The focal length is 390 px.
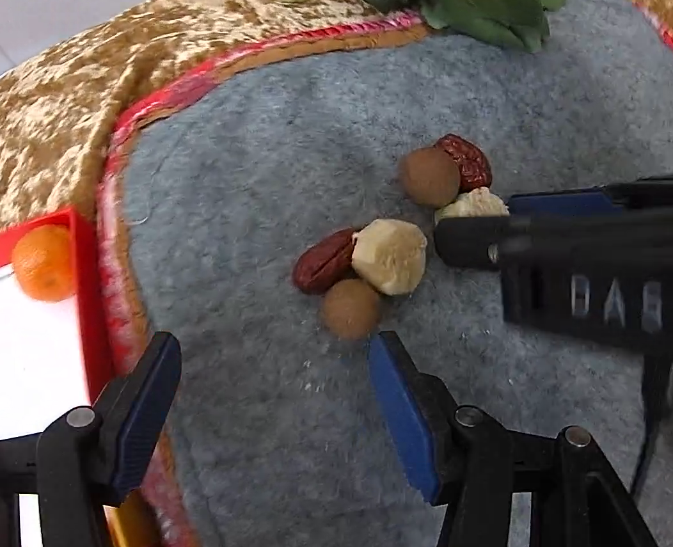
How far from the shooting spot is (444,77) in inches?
6.83

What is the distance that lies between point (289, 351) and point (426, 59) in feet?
0.51

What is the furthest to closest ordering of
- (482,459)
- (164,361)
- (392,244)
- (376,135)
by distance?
(376,135)
(392,244)
(164,361)
(482,459)

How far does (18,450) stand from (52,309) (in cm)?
10.8

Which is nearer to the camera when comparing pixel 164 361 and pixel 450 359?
pixel 164 361

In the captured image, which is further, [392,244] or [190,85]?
[190,85]

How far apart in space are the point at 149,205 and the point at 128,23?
0.584 ft

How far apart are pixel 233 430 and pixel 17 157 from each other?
0.644 ft

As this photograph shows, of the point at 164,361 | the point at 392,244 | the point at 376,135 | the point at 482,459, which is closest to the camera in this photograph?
the point at 482,459

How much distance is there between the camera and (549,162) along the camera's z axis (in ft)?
0.54

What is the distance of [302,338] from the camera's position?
0.477ft

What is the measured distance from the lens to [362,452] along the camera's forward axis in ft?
0.42

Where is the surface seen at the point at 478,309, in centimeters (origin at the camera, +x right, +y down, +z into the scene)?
(5.7, 1.5, 15.0)

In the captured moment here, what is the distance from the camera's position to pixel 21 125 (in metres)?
0.18

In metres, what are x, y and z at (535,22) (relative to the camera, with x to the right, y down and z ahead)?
(0.102, -0.115, 0.144)

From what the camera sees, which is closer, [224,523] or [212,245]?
[224,523]

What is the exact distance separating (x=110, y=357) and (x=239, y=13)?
21.5 centimetres

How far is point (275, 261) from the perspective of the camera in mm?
153

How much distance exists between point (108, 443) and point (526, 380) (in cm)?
13.8

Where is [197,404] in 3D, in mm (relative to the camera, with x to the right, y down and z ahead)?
(-49, 49, 132)

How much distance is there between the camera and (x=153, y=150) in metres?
0.16

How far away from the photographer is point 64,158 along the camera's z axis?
167 mm

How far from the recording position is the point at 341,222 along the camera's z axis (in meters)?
0.16
